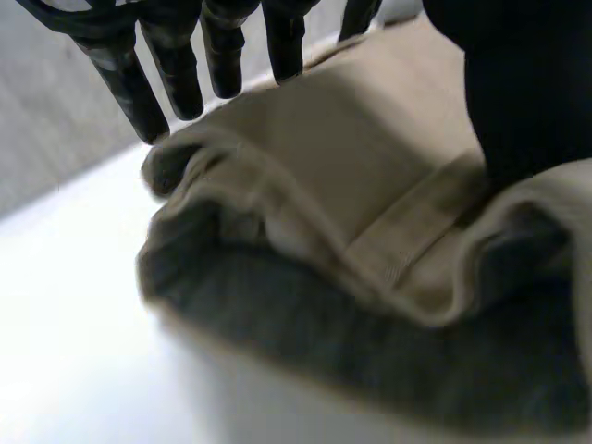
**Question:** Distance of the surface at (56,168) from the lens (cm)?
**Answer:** 52.4

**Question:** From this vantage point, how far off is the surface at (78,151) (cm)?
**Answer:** 53.7

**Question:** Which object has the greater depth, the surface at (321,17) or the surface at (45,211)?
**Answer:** surface at (321,17)

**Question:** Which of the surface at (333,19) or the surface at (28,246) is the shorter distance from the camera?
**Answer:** surface at (28,246)

